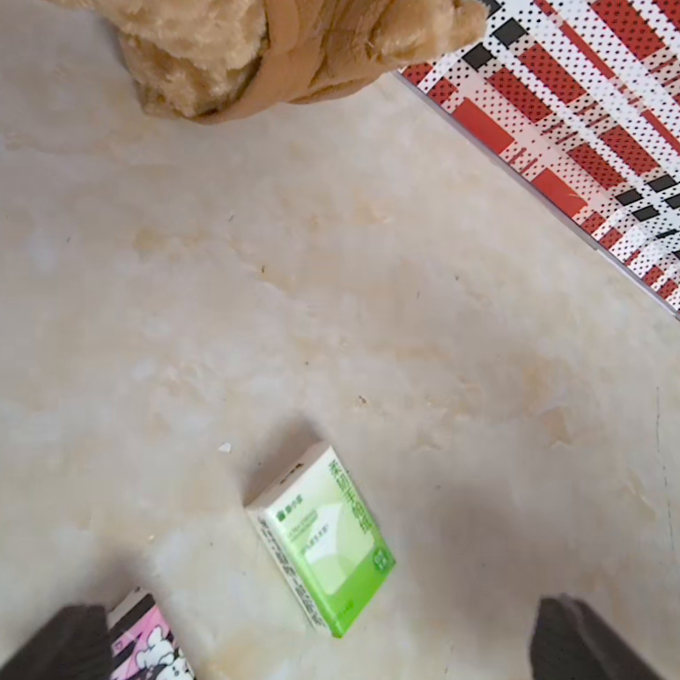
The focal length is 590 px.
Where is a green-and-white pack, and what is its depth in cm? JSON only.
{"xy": [314, 517], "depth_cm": 30.1}
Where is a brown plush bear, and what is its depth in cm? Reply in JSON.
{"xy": [261, 7], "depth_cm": 27.4}
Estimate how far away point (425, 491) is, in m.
0.386
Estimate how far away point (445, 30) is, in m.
0.297
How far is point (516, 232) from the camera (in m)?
0.536
